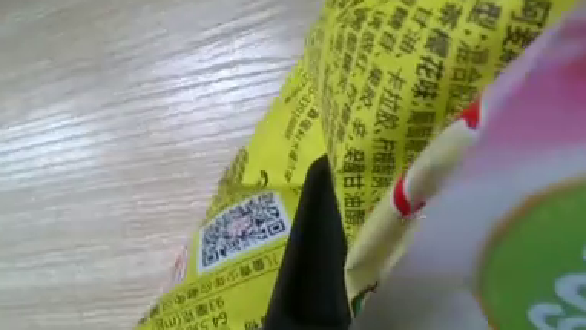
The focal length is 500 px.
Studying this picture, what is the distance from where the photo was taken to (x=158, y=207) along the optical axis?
221 millimetres

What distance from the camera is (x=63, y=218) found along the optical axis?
243 millimetres

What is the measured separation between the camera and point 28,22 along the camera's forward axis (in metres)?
0.247

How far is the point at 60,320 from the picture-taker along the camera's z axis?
247 millimetres

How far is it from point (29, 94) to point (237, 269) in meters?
0.176

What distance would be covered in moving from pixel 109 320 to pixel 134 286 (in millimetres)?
24

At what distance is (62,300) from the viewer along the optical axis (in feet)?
0.808

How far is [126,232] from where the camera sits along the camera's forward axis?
0.229 metres

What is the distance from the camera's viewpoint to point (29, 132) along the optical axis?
250mm

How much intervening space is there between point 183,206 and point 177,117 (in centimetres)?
3.8

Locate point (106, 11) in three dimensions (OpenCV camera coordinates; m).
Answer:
(-0.081, -0.067, 0.228)

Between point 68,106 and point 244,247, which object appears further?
point 68,106

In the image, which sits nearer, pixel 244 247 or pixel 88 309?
pixel 244 247

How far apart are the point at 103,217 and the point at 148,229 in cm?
2.5

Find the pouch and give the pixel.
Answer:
(441,108)

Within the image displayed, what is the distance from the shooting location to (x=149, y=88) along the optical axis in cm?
22.1

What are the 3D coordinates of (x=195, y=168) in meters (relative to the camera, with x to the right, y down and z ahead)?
(-0.041, 0.001, 0.213)
